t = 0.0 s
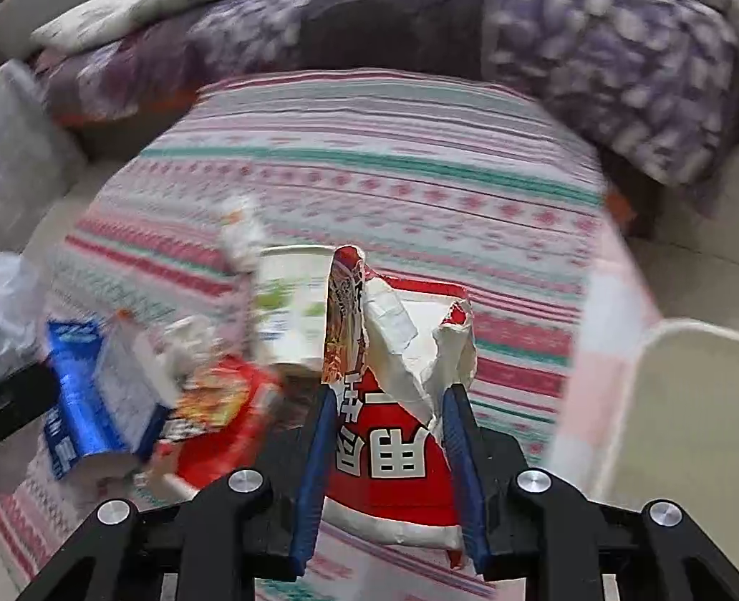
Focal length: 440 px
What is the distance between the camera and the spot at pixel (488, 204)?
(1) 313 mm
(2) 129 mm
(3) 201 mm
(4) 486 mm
1
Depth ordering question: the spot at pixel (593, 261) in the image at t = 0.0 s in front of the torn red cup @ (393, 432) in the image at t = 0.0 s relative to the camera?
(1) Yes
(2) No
2
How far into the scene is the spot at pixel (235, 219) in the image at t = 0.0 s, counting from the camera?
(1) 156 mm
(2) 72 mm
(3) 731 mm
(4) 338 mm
4
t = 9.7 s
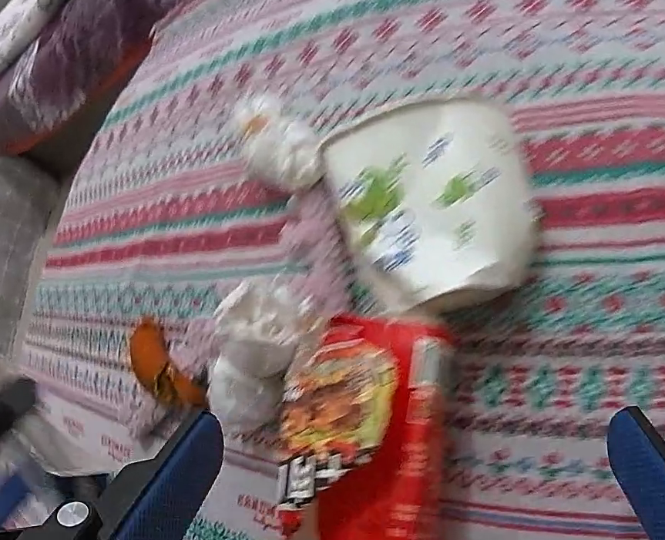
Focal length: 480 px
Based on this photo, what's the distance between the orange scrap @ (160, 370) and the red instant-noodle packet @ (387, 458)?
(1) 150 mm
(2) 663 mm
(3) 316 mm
1
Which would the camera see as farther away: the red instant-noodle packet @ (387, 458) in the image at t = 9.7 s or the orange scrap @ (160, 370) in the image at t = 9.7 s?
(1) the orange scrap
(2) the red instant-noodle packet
1
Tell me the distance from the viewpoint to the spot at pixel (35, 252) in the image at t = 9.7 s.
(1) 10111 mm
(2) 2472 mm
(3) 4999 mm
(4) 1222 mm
4
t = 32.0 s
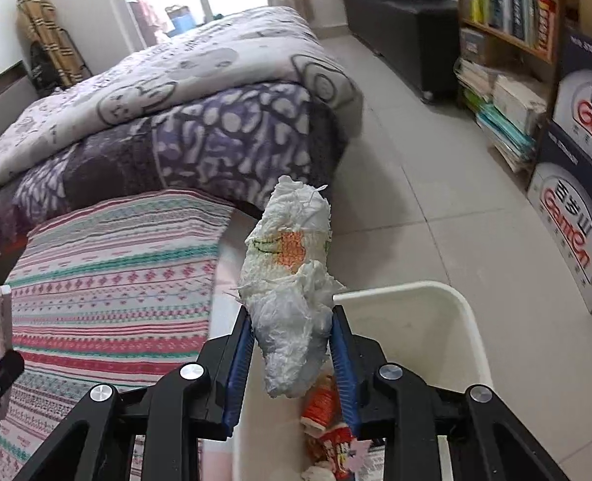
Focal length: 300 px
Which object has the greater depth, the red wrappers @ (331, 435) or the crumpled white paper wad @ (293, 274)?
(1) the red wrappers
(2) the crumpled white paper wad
1
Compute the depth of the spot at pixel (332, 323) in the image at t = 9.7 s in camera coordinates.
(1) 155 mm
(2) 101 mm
1
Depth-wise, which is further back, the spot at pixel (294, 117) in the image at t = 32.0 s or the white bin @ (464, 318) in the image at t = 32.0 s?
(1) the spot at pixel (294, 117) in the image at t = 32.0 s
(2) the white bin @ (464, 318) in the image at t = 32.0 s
1
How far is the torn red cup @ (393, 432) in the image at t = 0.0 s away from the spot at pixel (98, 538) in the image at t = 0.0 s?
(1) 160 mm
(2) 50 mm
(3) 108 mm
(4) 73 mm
4
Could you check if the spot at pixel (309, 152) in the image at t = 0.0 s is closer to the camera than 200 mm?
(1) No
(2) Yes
1
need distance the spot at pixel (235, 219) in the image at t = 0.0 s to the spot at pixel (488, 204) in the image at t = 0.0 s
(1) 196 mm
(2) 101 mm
1
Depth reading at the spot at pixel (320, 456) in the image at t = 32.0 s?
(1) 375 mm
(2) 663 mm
1
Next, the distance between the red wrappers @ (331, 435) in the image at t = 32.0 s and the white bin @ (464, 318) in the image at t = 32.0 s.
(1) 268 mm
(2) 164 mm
1
